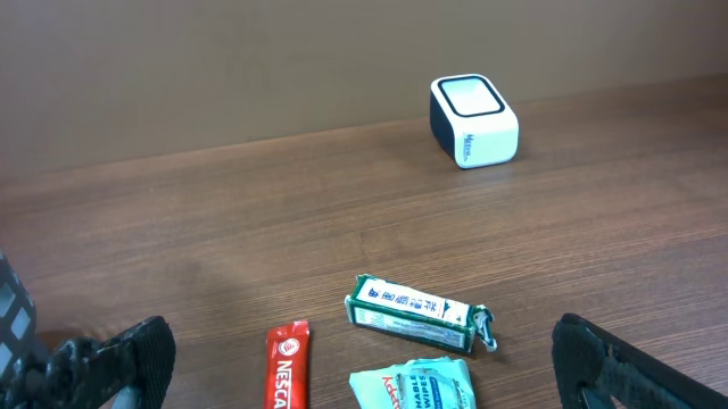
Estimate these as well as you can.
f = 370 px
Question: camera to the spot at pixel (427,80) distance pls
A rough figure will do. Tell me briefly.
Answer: The range from the camera to the spot at pixel (427,80) is 61 centimetres.

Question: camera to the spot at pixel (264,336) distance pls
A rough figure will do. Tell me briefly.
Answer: The range from the camera to the spot at pixel (264,336) is 29 centimetres.

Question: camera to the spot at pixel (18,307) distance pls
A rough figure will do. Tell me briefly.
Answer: The range from the camera to the spot at pixel (18,307) is 25 centimetres.

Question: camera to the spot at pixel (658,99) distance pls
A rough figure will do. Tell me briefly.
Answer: The range from the camera to the spot at pixel (658,99) is 64 centimetres.

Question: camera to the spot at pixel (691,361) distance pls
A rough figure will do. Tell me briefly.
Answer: The range from the camera to the spot at pixel (691,361) is 25 centimetres.

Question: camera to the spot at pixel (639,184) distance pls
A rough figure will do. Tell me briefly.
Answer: The range from the camera to the spot at pixel (639,184) is 43 centimetres.

